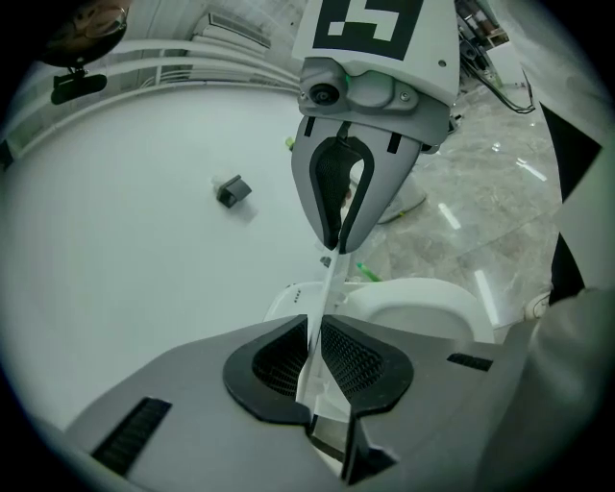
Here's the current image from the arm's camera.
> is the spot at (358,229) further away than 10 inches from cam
No
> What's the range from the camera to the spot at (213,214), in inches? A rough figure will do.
That's 28 inches.
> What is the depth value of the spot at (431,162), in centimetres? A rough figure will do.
114 centimetres.
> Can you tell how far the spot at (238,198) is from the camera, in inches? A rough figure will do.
Roughly 29 inches from the viewpoint.
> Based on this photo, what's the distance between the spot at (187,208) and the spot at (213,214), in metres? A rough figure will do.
Around 0.14 metres, point to point.
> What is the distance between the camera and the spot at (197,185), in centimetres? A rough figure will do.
69 centimetres.
